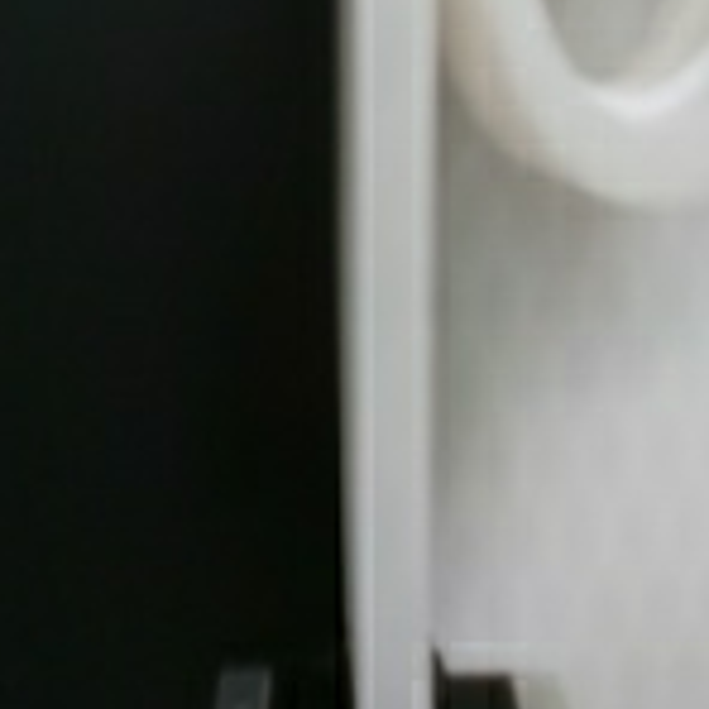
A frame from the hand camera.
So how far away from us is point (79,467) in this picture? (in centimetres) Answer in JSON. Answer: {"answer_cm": 9.5}
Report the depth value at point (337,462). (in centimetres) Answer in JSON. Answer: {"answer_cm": 9.6}
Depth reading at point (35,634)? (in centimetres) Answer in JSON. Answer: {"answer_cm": 9.7}
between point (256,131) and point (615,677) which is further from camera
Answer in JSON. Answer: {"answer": "point (615,677)"}
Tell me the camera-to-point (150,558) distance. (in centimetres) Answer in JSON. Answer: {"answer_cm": 9.7}
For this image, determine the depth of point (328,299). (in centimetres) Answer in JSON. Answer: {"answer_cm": 9.4}
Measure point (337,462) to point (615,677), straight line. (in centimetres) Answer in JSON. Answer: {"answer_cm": 4.7}
